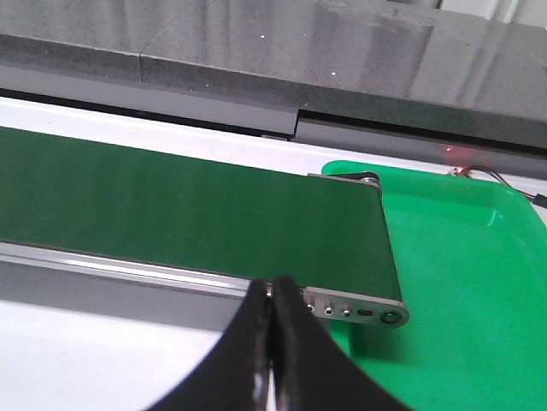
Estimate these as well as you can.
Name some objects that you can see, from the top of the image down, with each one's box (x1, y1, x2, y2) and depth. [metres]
green tray: [323, 161, 547, 410]; 0.478 m
red wire: [456, 165, 535, 200]; 0.606 m

